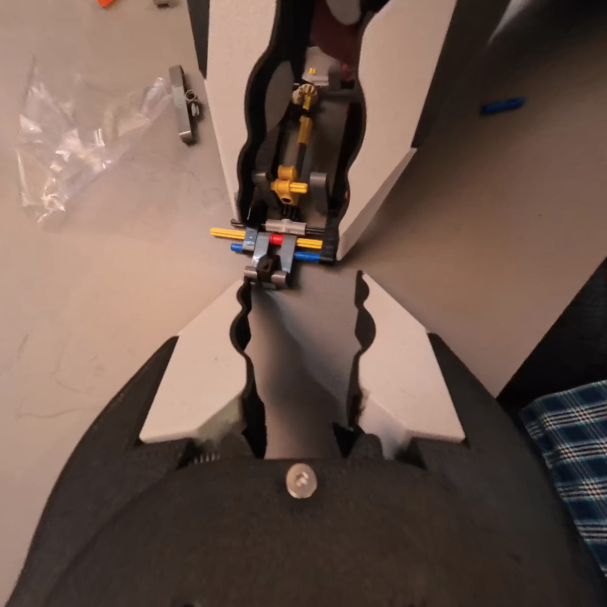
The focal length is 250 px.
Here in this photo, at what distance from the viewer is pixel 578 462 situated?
0.553 ft

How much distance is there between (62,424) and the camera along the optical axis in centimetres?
15.1

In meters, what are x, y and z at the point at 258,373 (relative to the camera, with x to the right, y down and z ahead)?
(-0.026, 0.041, 0.149)

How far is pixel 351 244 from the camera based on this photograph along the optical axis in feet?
0.456

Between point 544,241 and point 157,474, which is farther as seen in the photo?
point 544,241

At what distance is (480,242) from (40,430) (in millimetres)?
284

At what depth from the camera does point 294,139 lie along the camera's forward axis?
0.164 m

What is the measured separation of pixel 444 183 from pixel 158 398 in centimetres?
18.3

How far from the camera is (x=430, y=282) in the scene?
0.491 feet

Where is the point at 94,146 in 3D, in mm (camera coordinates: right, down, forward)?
(-143, -107, 174)

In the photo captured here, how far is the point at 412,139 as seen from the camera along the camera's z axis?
3.72 inches

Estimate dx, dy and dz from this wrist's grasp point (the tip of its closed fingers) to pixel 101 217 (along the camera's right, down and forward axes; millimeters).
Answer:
(-132, -41, 15)

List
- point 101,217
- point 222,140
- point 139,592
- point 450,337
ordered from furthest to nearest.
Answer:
point 101,217
point 450,337
point 222,140
point 139,592

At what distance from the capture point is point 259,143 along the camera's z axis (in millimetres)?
122

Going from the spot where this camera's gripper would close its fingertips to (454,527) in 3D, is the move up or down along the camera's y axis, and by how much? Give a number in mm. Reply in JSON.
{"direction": "down", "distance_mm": 54}

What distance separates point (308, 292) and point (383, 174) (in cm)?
7.4

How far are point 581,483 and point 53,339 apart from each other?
0.347 metres

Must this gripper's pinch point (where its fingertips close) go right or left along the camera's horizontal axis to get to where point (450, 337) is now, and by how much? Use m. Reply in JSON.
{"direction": "right", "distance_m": 0.084}

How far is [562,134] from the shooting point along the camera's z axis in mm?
155

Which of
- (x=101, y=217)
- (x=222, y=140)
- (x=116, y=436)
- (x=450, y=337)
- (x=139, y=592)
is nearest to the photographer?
(x=139, y=592)

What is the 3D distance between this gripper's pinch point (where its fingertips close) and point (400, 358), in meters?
0.084

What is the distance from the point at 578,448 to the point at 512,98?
0.233m

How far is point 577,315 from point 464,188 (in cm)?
13.2

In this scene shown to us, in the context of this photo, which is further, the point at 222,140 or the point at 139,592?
the point at 222,140

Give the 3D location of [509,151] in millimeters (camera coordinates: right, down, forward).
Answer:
(126, -93, 156)

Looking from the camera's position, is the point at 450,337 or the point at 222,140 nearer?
the point at 222,140

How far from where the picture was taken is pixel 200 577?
0.038 meters
